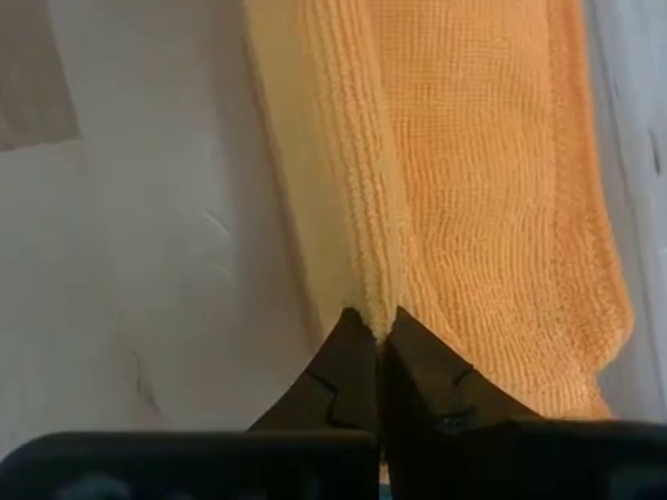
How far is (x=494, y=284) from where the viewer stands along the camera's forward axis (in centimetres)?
14.2

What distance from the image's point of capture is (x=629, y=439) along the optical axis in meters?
0.036

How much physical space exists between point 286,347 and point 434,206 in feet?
0.180

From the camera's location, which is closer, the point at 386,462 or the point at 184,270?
the point at 386,462

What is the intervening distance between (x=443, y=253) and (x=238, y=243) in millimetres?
55

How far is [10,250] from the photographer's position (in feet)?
0.357

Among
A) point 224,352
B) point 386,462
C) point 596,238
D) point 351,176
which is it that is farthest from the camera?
point 596,238

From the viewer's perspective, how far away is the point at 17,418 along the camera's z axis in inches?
4.38

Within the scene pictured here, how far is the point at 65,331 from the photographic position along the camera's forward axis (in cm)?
11.4

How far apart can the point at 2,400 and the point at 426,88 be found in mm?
129

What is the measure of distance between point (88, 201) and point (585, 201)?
0.461ft

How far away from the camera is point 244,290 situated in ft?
0.420

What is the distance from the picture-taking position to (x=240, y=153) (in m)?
0.126

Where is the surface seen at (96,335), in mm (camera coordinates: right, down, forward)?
(-56, 20, 116)

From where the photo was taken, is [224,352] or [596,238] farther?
[596,238]

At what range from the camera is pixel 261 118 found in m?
0.127

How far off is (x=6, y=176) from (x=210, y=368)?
65 millimetres

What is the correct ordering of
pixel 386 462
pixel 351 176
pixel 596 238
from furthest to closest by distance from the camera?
pixel 596 238 → pixel 351 176 → pixel 386 462

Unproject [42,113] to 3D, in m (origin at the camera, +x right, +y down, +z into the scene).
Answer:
(-0.066, -0.031, 0.109)

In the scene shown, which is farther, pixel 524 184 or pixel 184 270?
pixel 524 184

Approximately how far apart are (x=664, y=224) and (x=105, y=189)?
18.5 centimetres

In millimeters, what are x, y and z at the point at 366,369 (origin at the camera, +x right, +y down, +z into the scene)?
(5, 18, 76)

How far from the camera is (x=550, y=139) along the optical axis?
0.494ft
